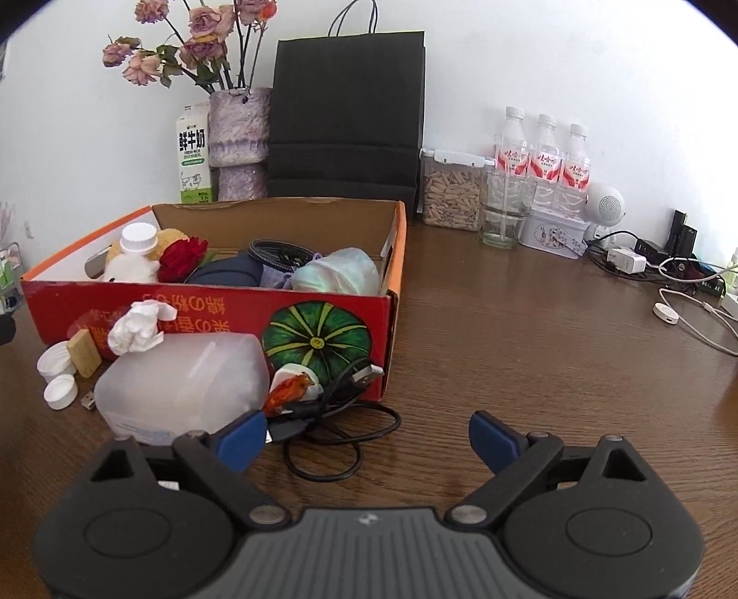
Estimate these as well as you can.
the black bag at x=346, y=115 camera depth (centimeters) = 46.1
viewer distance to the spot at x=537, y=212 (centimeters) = 45.7
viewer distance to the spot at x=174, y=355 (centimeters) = 15.9
